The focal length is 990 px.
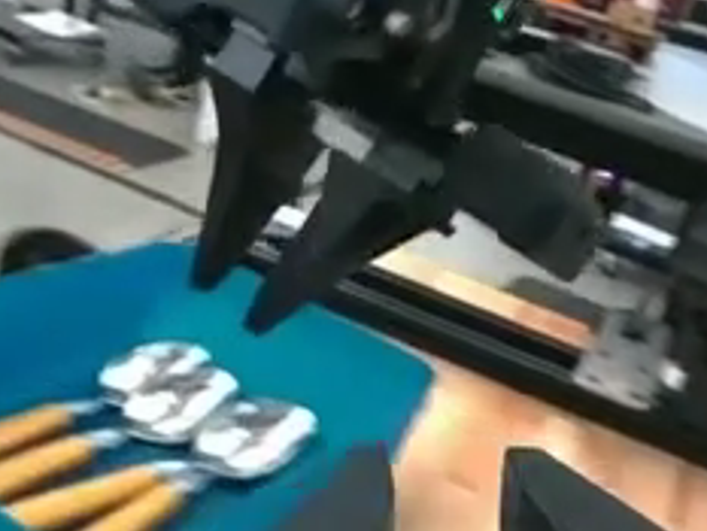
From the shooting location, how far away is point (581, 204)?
0.290 meters

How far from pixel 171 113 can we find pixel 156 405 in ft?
12.807

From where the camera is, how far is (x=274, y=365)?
55.2 centimetres

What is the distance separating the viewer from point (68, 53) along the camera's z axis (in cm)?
453.7

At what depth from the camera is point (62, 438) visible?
475 mm

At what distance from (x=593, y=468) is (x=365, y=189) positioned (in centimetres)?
34.9

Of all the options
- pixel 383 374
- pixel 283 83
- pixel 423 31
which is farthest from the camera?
pixel 383 374

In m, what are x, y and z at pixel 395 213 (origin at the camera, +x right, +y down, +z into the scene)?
(0.014, -0.017, 0.332)

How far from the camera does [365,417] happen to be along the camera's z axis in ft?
1.726

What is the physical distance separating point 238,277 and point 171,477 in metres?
0.141

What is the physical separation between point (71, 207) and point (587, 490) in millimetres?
3123

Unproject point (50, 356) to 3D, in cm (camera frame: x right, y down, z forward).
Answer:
(-15.9, 4.8, 51.4)

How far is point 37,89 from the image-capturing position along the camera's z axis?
13.424ft

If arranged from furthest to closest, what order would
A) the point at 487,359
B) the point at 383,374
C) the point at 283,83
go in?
1. the point at 487,359
2. the point at 383,374
3. the point at 283,83

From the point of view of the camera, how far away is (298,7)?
0.272 m

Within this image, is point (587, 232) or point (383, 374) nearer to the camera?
point (587, 232)

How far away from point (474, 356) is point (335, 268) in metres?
0.365

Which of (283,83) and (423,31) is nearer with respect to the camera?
(423,31)

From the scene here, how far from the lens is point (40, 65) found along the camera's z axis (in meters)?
4.434

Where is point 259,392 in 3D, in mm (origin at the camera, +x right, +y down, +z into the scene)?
(-53, 73, 557)

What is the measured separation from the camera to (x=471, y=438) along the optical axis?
1.947 feet

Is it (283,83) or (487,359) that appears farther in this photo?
(487,359)

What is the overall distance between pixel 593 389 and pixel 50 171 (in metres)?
2.931
